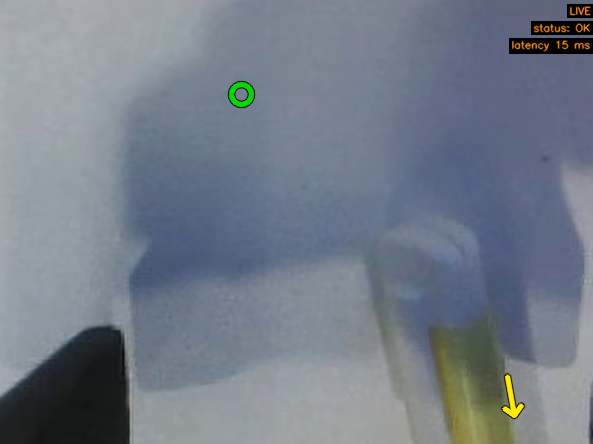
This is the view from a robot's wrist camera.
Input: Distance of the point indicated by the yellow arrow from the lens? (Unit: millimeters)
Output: 135
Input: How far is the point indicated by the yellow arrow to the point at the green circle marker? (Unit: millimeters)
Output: 67
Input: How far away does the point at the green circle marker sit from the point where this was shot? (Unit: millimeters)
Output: 116
